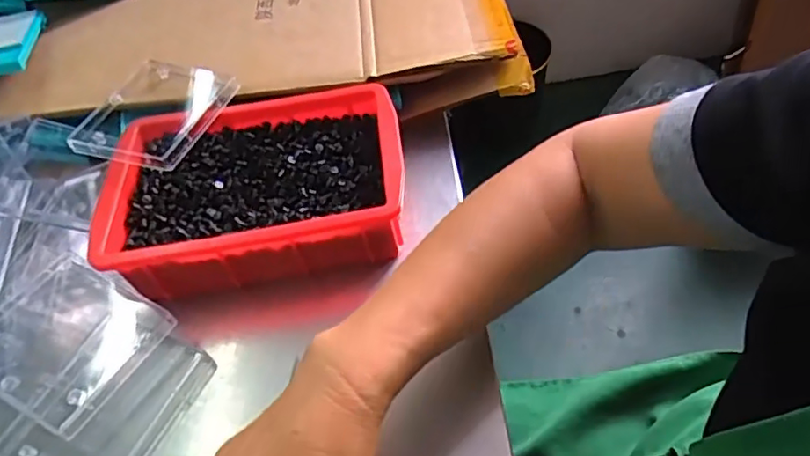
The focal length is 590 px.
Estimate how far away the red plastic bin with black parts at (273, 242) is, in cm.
43.8
